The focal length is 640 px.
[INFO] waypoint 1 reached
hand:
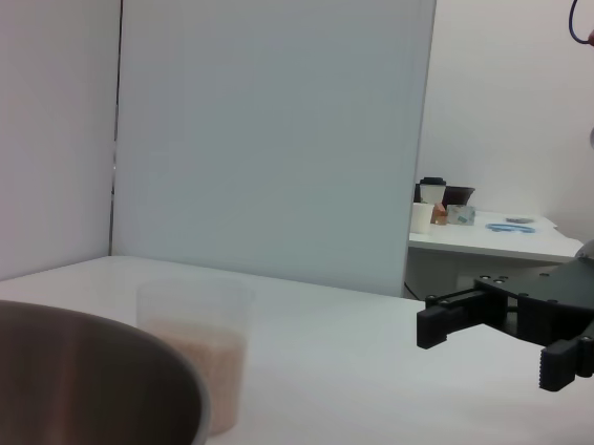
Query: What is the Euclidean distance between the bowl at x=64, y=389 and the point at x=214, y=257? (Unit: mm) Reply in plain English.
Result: I'd say 501 mm.
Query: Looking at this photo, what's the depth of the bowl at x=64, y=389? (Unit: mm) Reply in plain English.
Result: I'd say 322 mm.
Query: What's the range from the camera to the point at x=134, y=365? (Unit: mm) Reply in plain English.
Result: Estimated at 311 mm.
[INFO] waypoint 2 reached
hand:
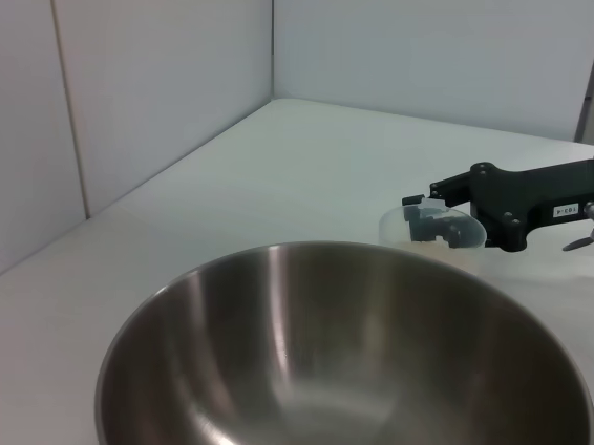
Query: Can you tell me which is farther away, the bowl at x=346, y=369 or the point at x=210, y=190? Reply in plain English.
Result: The more distant is the point at x=210, y=190.
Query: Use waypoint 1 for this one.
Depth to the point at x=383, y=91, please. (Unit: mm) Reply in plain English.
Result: Approximately 739 mm.
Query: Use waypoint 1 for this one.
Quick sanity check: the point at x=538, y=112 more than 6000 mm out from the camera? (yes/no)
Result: No
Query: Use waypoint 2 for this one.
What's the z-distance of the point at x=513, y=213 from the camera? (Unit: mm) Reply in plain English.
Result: I'd say 456 mm.
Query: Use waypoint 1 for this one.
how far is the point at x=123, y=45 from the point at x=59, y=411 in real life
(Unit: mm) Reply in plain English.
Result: Best guess: 608 mm.
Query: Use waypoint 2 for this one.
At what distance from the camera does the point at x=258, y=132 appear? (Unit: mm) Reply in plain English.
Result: I'd say 784 mm.
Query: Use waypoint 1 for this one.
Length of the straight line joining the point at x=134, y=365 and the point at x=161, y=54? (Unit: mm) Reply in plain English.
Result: Around 581 mm, point to point.
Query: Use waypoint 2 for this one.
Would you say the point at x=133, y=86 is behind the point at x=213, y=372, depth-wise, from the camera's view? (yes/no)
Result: Yes
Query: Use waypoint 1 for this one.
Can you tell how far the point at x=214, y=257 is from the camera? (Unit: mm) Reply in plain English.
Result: I'd say 821 mm.
